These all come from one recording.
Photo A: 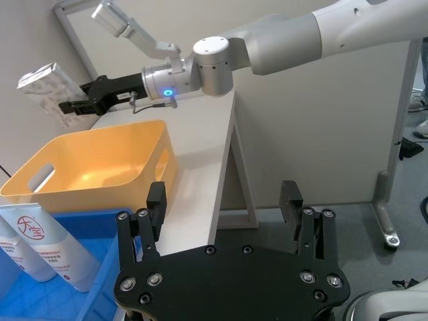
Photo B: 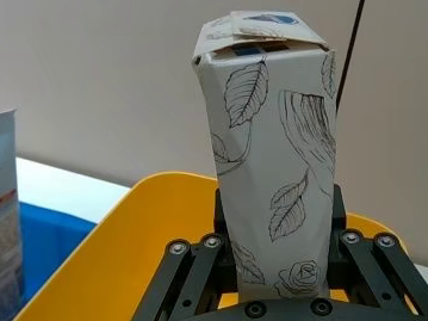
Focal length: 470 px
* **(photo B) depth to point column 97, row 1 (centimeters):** 44.8
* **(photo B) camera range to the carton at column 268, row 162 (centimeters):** 11.7
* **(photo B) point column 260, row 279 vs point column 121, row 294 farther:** point column 121, row 294
